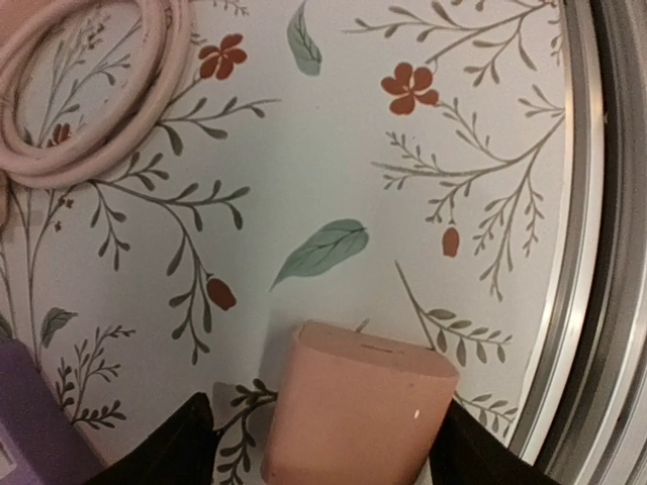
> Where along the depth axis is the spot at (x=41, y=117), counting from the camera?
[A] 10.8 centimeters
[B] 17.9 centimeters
A
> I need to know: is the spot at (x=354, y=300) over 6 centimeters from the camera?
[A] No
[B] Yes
B
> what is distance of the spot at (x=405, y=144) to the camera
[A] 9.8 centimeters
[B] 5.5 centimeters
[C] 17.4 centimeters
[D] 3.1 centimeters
A
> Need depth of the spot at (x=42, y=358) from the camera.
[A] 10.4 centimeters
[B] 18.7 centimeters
A
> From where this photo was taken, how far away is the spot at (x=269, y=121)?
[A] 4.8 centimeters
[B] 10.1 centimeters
B
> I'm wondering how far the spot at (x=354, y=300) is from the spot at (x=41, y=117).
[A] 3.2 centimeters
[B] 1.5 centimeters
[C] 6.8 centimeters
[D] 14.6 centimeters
D
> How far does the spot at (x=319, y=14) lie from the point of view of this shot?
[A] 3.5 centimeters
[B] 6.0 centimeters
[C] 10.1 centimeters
C
